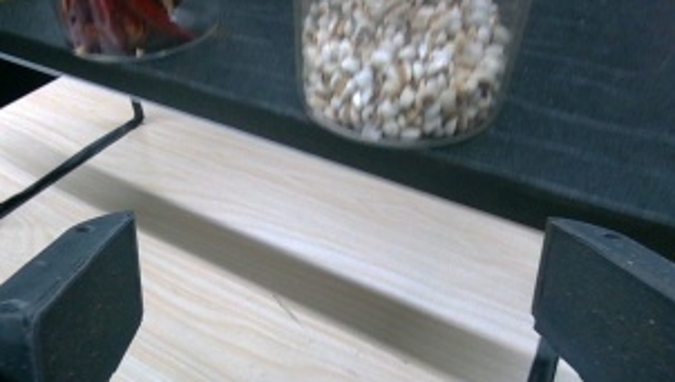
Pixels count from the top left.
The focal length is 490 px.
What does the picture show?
Two dark gripper fingers point toward a black shelf above a light wood-grain surface, with a clear container of pale grains and another holding dark red pieces on the shelf.
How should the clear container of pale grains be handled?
Grip gently and keep upright.
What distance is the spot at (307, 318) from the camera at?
34.8 cm
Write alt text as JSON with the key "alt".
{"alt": "Robot gripper facing a black shelf with clear containers of pale grains and dark red pieces, above a light wood-grain surface"}
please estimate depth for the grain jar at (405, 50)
12.4 cm
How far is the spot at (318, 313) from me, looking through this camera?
35.1 cm
